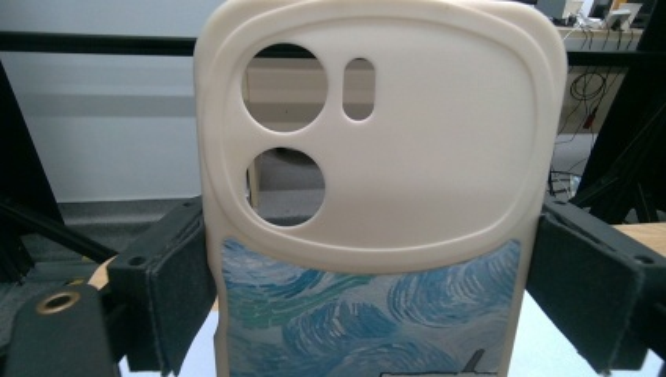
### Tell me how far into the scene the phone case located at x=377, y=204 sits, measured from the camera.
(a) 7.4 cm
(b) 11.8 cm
(a)

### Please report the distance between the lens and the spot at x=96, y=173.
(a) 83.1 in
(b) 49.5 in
(b)

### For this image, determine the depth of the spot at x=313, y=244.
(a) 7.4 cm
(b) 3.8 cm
(a)

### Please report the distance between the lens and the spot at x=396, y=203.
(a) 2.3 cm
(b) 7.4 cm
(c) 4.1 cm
(b)

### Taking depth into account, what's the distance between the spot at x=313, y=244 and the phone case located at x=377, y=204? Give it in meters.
0.016 m

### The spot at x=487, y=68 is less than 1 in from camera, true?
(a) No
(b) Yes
(a)

